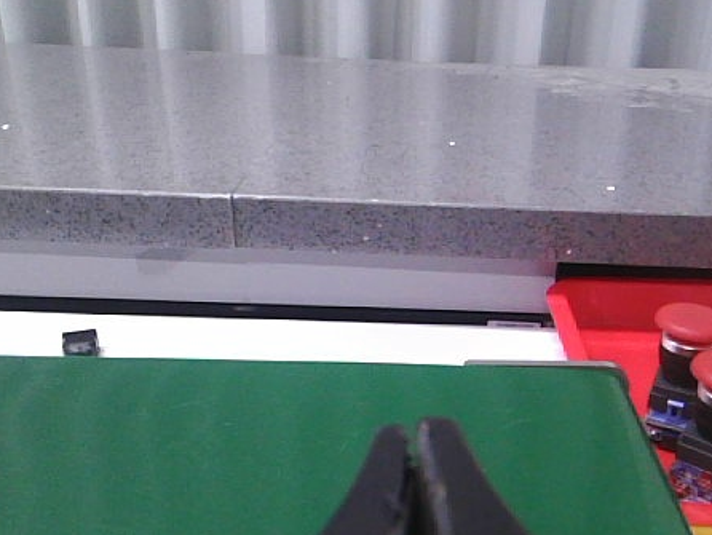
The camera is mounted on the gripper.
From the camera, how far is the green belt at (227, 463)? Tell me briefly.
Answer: The camera is 12.3 inches from the green belt at (227, 463).
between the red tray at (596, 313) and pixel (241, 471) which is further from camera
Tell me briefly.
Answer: That's the red tray at (596, 313).
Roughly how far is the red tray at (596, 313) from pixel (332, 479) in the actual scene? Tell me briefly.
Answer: 11.9 inches or so.
